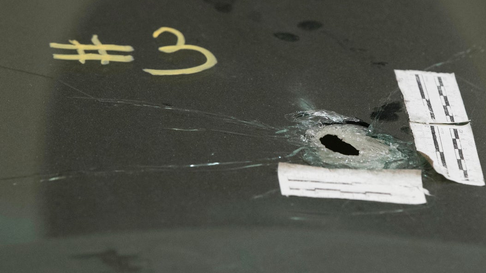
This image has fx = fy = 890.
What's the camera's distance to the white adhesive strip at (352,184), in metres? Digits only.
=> 0.293
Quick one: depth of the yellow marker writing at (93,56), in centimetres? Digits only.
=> 34.3
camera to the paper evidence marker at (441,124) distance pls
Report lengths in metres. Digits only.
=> 0.319
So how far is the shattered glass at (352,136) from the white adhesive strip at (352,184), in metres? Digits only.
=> 0.024
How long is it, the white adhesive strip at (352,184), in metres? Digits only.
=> 0.049
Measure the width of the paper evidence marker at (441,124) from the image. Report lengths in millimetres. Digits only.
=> 20
